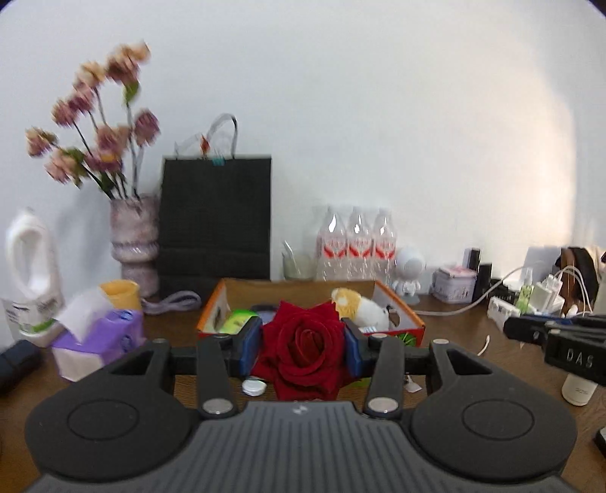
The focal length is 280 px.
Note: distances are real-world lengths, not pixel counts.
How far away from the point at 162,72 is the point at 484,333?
1.03 m

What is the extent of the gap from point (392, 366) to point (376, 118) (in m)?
0.71

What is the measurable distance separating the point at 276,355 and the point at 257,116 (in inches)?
25.46

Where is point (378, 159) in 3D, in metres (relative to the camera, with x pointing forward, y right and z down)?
(0.674, 0.196, -0.239)

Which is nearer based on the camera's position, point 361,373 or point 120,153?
point 361,373

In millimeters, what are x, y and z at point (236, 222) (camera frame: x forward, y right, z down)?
(583, -137, -67)

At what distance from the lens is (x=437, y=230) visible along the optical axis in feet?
2.37

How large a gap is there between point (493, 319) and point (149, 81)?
109.7 cm

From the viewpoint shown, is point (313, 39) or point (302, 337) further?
point (313, 39)

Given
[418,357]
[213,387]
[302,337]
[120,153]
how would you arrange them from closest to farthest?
1. [213,387]
2. [418,357]
3. [302,337]
4. [120,153]

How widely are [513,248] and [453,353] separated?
929 mm

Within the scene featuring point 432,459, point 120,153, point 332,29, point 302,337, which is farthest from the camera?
point 332,29

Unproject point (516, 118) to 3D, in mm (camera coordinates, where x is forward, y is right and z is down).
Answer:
(651, 706, -447)

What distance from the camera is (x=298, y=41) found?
593 millimetres

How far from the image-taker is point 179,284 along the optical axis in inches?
23.53

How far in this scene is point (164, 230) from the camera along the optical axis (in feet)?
1.89

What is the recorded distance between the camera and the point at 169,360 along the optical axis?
8.7 cm

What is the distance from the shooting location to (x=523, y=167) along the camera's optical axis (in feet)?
2.26

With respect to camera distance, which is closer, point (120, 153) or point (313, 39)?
point (120, 153)

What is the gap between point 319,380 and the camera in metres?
0.12

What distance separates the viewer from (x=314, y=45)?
1.961 ft

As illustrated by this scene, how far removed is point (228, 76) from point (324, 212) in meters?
0.44

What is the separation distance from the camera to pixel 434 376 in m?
0.08
